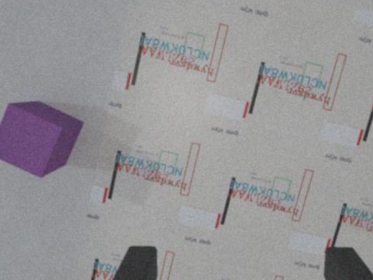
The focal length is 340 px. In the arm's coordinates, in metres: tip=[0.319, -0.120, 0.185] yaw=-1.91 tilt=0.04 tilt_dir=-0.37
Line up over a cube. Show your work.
Cube: pixel (35, 137)
Going straight down, the gripper lands at: (231, 192)
Error right in the picture ≈ -0.112 m
Error up in the picture ≈ 0.041 m
Picture right, in the arm's axes = (cos(yaw), sin(yaw)) = (cos(-1.91), sin(-1.91)) = (-0.333, -0.943)
Picture up, in the arm's axes = (-sin(yaw), cos(yaw)) = (0.943, -0.333)
Move = error right × picture right + error up × picture up = -0.112 × (-0.333, -0.943) + 0.041 × (0.943, -0.333) = (0.076, 0.092) m
Target = tip + move = (0.319, -0.120) + (0.076, 0.092) = (0.395, -0.028) m
Length of the move = √(0.076² + 0.092²) = 0.119 m
Lined up before the move (within 0.02 m)? 0.119 ≥ 0.02, so no
